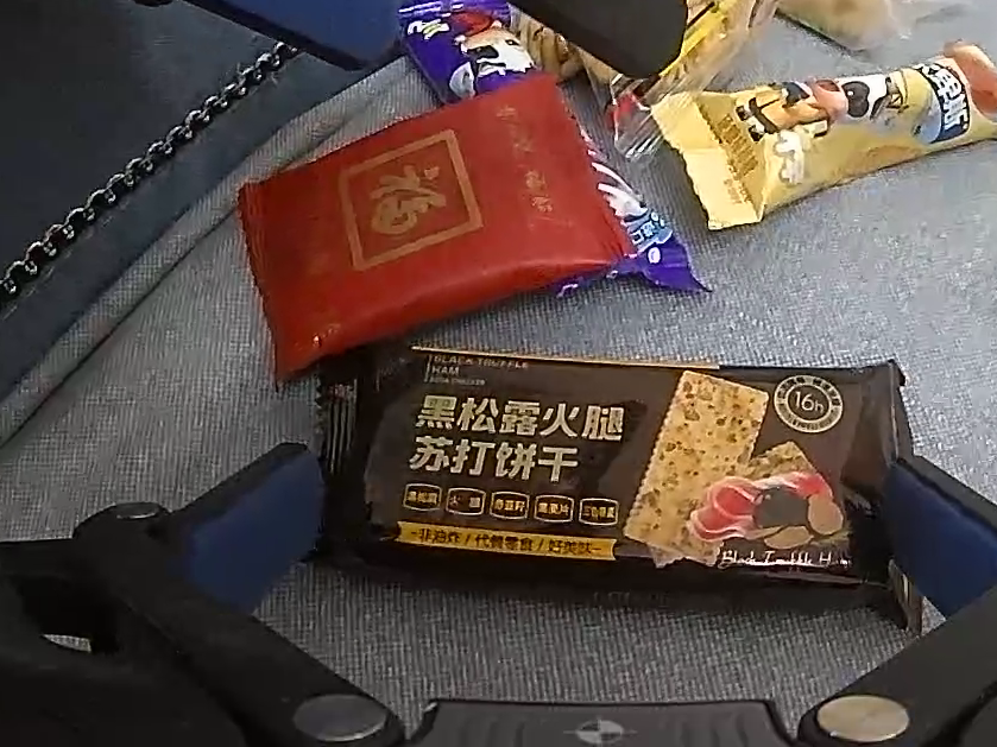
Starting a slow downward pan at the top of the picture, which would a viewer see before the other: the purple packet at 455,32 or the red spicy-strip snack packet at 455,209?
the purple packet
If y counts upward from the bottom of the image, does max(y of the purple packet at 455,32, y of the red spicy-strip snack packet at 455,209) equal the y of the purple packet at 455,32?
yes
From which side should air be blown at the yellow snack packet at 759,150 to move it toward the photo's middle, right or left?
right
